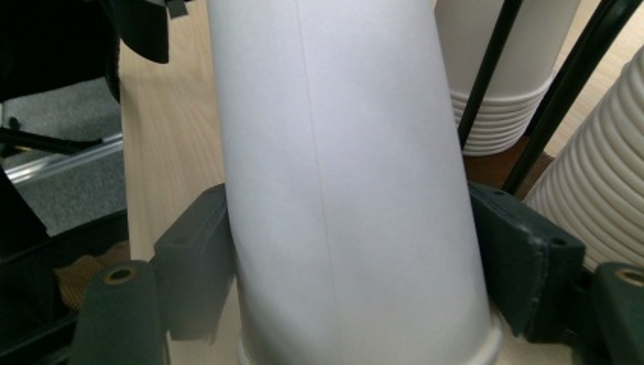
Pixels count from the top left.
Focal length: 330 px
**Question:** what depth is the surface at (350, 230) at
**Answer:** Approx. 0.062 meters

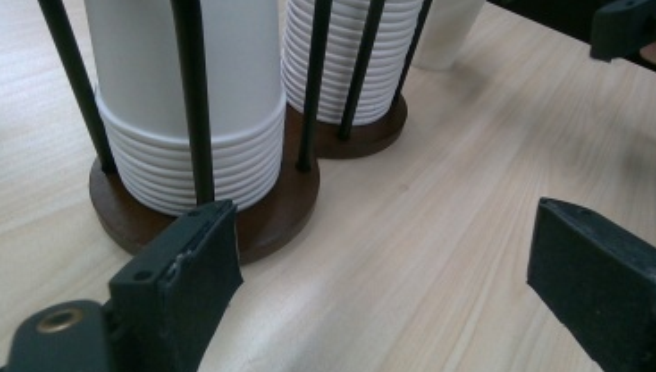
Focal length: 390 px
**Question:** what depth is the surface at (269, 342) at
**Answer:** Approx. 0.152 meters

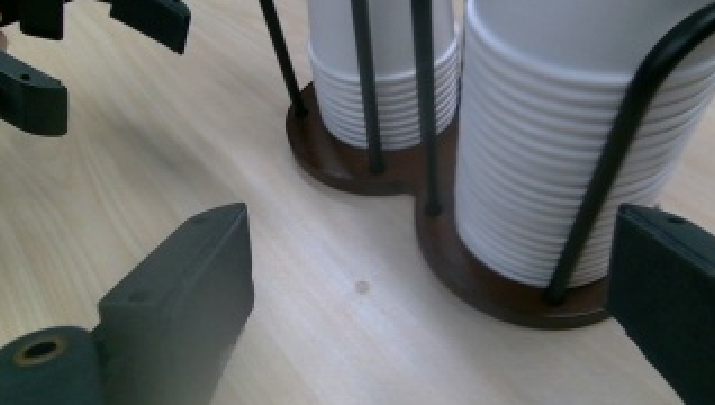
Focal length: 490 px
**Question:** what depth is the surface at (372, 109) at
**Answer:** Approx. 0.212 meters

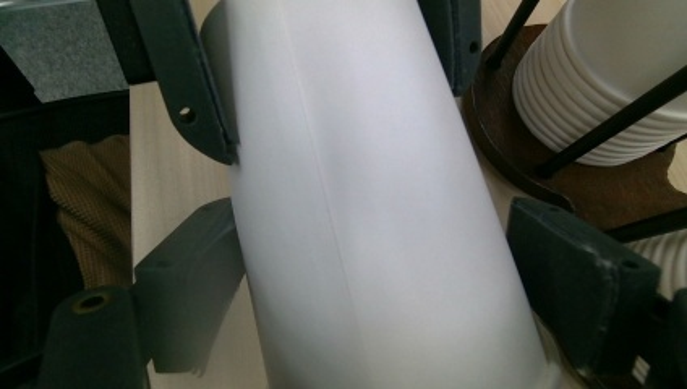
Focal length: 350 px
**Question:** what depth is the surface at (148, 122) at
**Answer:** Approx. 0.181 meters

